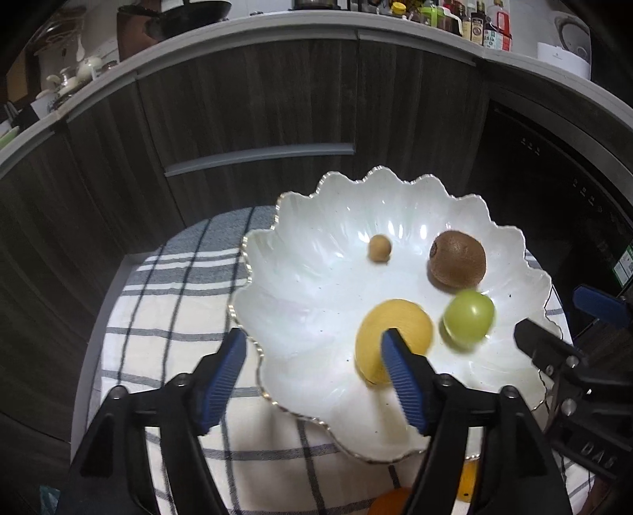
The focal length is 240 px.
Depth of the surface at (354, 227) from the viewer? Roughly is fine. That's 10 inches.
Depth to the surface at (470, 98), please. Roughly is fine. That's 18 inches.
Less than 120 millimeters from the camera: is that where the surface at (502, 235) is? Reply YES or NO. NO
